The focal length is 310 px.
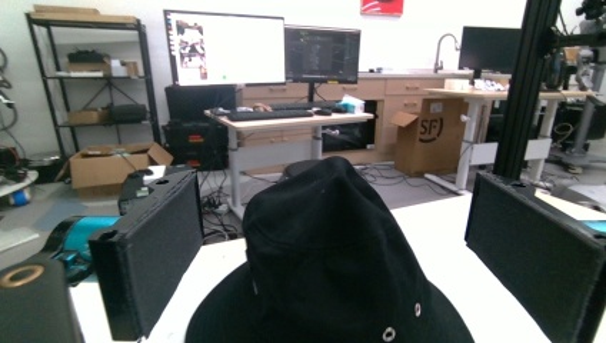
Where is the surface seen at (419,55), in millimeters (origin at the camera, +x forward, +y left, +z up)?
(3471, -1305, 1306)

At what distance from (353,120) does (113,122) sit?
206.2 cm

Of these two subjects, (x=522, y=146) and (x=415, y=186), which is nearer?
(x=522, y=146)

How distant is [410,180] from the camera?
2532mm

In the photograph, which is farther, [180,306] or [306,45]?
[306,45]

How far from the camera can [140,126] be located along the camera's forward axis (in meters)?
2.841

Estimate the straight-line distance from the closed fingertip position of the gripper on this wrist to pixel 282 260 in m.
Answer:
0.114

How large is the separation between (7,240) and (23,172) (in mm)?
819

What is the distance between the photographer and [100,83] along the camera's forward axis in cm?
268.2

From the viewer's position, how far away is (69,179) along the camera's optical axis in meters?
2.494

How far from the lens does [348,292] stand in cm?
20.4

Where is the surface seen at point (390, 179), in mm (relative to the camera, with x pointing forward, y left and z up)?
(2559, -722, -66)

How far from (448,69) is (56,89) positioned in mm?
3874

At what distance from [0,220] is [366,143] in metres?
2.742

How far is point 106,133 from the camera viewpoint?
277.0cm

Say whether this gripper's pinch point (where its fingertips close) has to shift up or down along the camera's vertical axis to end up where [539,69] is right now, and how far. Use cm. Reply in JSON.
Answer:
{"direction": "up", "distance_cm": 39.8}

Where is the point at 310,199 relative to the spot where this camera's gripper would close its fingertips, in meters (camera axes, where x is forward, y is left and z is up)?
(0.126, 0.004, -0.014)

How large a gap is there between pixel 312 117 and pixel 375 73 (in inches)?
56.95

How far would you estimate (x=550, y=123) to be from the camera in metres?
2.328

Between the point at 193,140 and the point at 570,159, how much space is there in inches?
136.08

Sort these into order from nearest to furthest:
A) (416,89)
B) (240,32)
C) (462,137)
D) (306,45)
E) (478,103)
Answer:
(240,32), (306,45), (478,103), (462,137), (416,89)

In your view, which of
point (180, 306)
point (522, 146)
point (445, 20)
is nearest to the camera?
point (180, 306)

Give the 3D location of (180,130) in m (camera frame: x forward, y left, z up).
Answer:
(2.620, 1.036, 0.343)

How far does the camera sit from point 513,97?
1242 mm

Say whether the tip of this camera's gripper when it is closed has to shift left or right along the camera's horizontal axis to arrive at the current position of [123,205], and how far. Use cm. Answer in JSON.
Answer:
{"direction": "left", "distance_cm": 77.4}

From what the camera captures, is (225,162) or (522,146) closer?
(522,146)

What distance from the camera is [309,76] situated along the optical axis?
74.24 inches
